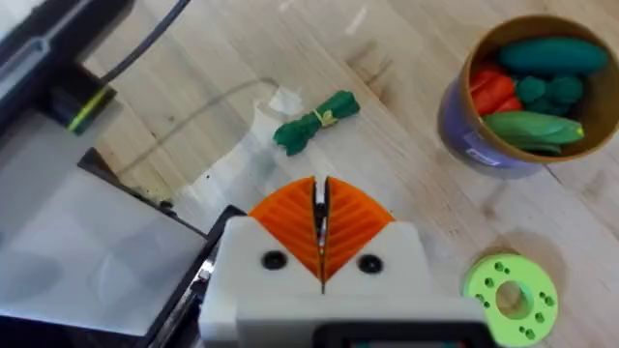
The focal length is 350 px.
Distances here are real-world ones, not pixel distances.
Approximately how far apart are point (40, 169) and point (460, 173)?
37.7 cm

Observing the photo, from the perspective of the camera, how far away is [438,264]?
379 millimetres

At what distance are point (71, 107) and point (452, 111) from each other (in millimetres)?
323

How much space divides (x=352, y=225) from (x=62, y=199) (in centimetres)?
10.7

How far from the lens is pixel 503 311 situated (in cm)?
36.6

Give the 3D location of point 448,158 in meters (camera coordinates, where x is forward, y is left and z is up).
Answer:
(0.399, -0.151, 0.012)

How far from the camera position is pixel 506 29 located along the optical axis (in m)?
0.328

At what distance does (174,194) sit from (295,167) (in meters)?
0.138

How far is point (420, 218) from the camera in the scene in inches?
15.24

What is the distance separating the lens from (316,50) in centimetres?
42.3

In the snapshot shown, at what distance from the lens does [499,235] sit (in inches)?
15.10

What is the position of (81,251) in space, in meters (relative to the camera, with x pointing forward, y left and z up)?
(0.138, 0.091, -0.032)

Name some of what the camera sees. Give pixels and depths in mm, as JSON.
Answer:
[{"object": "vegetable", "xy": [316, 120], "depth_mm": 387}, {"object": "lime-green disc", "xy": [510, 286], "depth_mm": 373}, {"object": "bucket", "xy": [531, 92], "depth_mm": 337}]

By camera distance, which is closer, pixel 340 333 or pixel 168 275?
pixel 340 333

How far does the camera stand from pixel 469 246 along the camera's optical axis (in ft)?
1.252

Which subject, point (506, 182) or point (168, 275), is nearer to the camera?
point (168, 275)

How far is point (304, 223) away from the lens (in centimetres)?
13.9
